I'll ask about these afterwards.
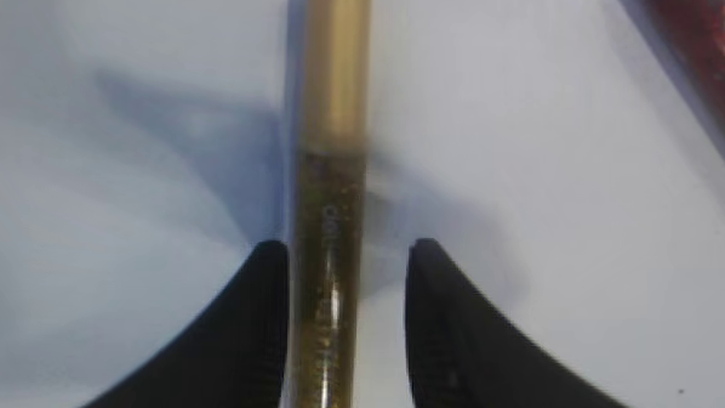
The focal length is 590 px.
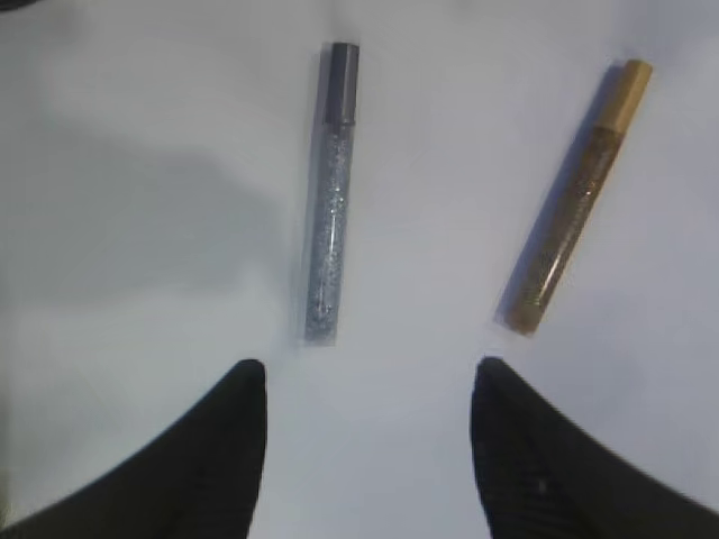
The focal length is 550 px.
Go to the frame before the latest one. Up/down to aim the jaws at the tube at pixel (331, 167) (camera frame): Up.
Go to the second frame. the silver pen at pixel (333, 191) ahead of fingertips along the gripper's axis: 125 mm.
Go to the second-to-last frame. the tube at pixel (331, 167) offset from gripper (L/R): 3 mm to the left.
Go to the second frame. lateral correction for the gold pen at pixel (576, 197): Right.
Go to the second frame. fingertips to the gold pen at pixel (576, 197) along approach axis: 132 mm.
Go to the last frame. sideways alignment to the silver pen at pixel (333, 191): 15 mm to the left.
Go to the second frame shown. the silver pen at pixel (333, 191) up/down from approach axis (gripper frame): 13 mm up.
